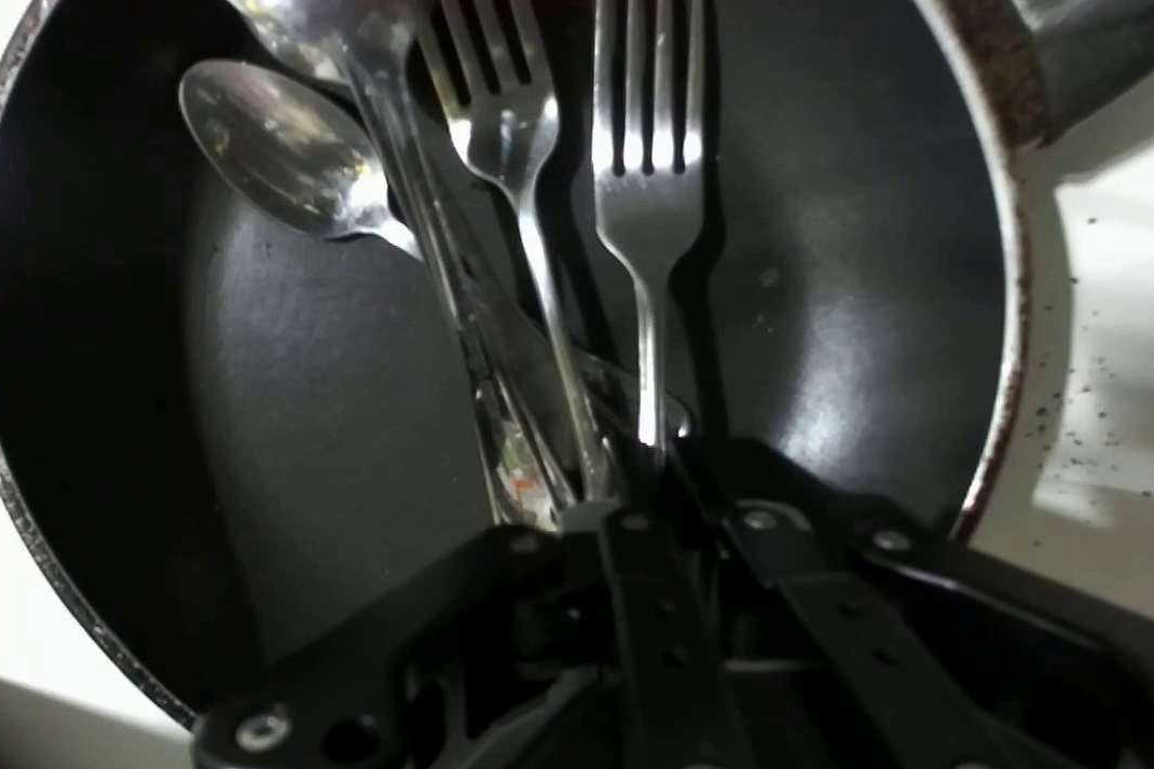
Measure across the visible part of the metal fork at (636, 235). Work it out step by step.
Real size ≈ 2.2 cm
Endpoints: (599, 235), (697, 236)
Size in the image = sqrt((697 - 599)^2 + (236 - 235)^2) = 98 px
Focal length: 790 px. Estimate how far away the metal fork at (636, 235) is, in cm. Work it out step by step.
Distance from the camera = focal length * real size / size in the image = 790 * 2.2 / 98 = 17.7 cm
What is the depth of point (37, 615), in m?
0.200
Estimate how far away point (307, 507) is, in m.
0.196
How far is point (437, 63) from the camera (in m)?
0.166
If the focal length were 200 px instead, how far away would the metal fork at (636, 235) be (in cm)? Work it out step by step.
Distance from the camera = focal length * real size / size in the image = 200 * 2.2 / 98 = 4.5 cm
